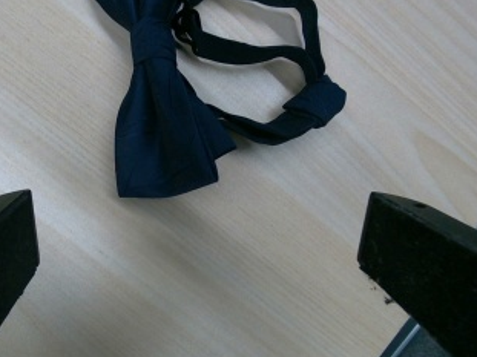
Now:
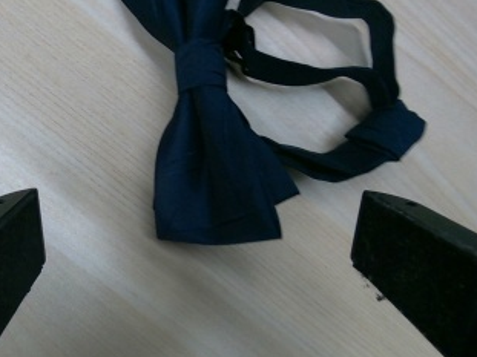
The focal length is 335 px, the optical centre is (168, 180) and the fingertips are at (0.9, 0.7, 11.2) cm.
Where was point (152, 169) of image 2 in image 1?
[113, 135]
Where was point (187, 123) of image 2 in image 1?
[141, 91]
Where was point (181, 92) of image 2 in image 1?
[136, 65]
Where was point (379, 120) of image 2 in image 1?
[309, 91]
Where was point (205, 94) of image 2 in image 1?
[155, 65]
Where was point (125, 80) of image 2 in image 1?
[90, 59]
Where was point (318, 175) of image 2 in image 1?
[259, 139]
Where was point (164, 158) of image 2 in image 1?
[124, 122]
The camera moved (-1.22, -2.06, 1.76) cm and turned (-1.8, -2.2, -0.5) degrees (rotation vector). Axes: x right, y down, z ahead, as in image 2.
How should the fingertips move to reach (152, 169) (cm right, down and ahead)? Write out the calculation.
Same point in image 1: (113, 135)
Lens distortion: small
Without the rotation = (113, 135) rotated by (1.8, 2.2, 0.5) degrees = (126, 124)
Shift in y = 124 − 169 = -45 px
Pixels from centre = 124 − 180 = -56 px
Depth = (focal length × move down − pixels from centre × move ahead) ÷ shift = (335 × (-2.06) − (-56) × 1.76) ÷ (-45) = (-690.1 − (-98.56)) ÷ (-45) = -591.54 ÷ (-45) = 13.1 cm
Right of the camera = (x − centre x) × depth ÷ focal length = (152 − 168) × 13.1 ÷ 335 = -0.6 cm
Down from the camera = (y − centre y) × depth ÷ focal length = (169 − 180) × 13.1 ÷ 335 = -0.4 cm
Offset = (right, down, depth) − fingertips = (-0.6, -0.4, 13.1) − (0.9, 0.7, 11.2) = (-1.5, -1.1, 1.9) cm
Between the fingers? no
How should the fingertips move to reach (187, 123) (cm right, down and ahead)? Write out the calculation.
Same point in image 1: (141, 91)
Lens distortion: small
Without the rotation = (141, 91) rotated by (1.8, 2.2, 0.5) degrees = (155, 80)
Shift in y = 80 − 123 = -43 px
Pixels from centre = 80 − 180 = -100 px
Depth = (focal length × move down − pixels from centre × move ahead) ÷ shift = (335 × (-2.06) − (-100) × 1.76) ÷ (-43) = (-690.1 − (-176)) ÷ (-43) = -514.1 ÷ (-43) = 12.0 cm
Right of the camera = (x − centre x) × depth ÷ focal length = (187 − 168) × 12.0 ÷ 335 = 0.7 cm
Down from the camera = (y − centre y) × depth ÷ focal length = (123 − 180) × 12.0 ÷ 335 = -2.0 cm
Offset = (right, down, depth) − fingertips = (0.7, -2.0, 12.0) − (0.9, 0.7, 11.2) = (-0.2, -2.7, 0.8) cm
Between the fingers? no
